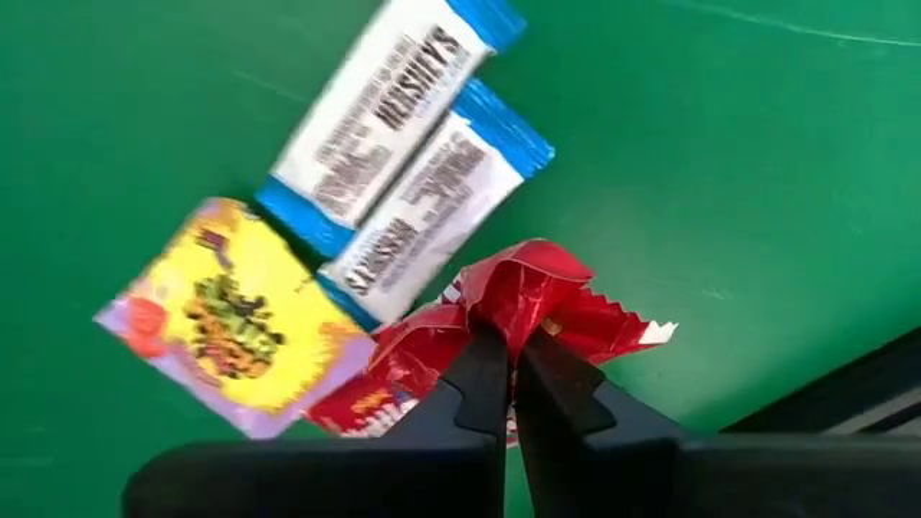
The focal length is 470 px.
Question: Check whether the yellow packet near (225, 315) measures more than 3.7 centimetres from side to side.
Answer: Yes.

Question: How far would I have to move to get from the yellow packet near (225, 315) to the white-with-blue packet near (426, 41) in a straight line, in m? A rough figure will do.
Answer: 0.12 metres.

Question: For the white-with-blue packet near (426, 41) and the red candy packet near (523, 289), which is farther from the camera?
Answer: The white-with-blue packet.

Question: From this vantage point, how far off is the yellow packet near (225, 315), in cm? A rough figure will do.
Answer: 17 centimetres.

